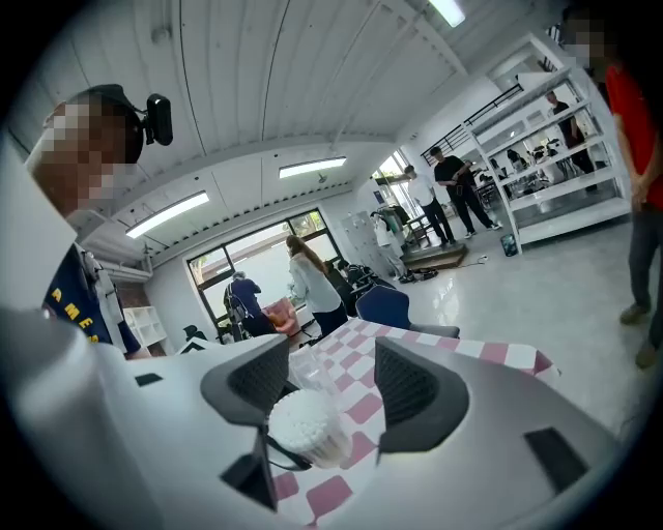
Is the distance from the camera to the point at (x=259, y=204) smaller than the distance from the camera to the point at (x=200, y=197)? Answer: No
The point at (x=445, y=148) from the point at (x=337, y=253), distance? Tell me briefly. Answer: Just about 6.65 m.
How far away does the point at (x=337, y=253) sit from the point where this was shot? Tell me briefly. Answer: Maybe 4.32 m.
I need to know: is the point at (x=445, y=148) over 9.8 m from the camera? Answer: No
Need depth of the point at (x=289, y=330) from the camera. Tell me briefly. Answer: 2.75 m, roughly.
So how far away from us is the point at (x=378, y=398) in this picture? Tell me briefly. Answer: 0.31 m.
Guess how far the point at (x=277, y=266) is from the lens. Answer in a sentence. Answer: I'd say 3.75 m.
